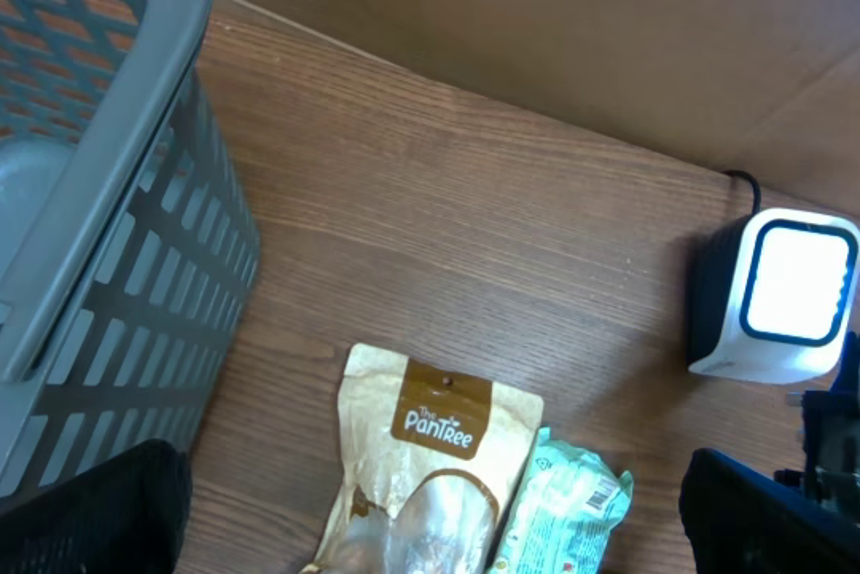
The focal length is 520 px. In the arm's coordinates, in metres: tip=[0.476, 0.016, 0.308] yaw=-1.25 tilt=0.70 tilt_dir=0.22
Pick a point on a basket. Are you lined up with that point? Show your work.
Basket: pixel (91, 239)
Where the gripper would land if lowered vertically: (395, 430)
Gap right in the picture ~ -0.085 m
Gap up in the picture ~ 0.054 m
Picture right, in the arm's axes = (cos(yaw), sin(yaw)) = (cos(-1.25), sin(-1.25)) = (0.315, -0.949)
Picture up, in the arm's axes = (-sin(yaw), cos(yaw)) = (0.949, 0.315)
Move = gap right * picture right + gap up * picture up = -0.085 * (0.315, -0.949) + 0.054 * (0.949, 0.315) = (0.024, 0.098) m
Goal = tip + move = (0.476, 0.016) + (0.024, 0.098) = (0.500, 0.114) m
Length of the move = sqrt(0.024**2 + 0.098**2) = 0.101 m
Lined up (within 0.02 m)? 0.101 >= 0.02, so no
